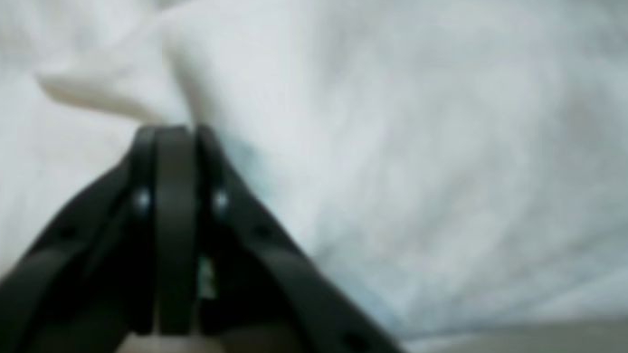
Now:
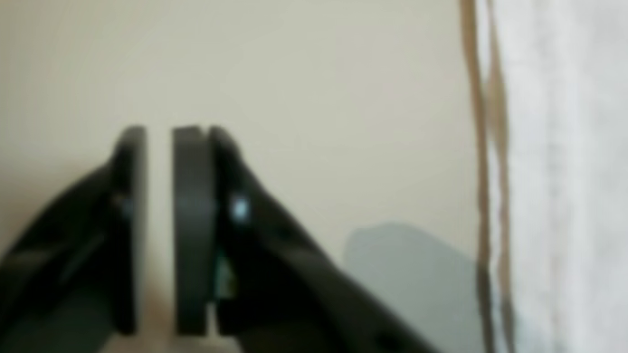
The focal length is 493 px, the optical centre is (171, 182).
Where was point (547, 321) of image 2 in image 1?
out of view
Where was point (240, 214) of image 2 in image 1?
on the gripper
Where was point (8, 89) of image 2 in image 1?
out of view
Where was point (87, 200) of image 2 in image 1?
on the gripper
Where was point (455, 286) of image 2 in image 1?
out of view
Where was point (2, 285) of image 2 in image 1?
on the gripper
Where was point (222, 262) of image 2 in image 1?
on the gripper
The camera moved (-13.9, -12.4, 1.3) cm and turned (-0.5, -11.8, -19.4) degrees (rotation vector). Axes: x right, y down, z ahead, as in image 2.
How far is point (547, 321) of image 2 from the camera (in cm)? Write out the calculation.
Same point in image 1: out of view, so can't triangulate
Depth by eye: about 14.6 cm
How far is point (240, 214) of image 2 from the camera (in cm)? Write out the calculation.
Same point in image 1: it moves with the camera, so can't triangulate
Depth by eye: about 9.2 cm
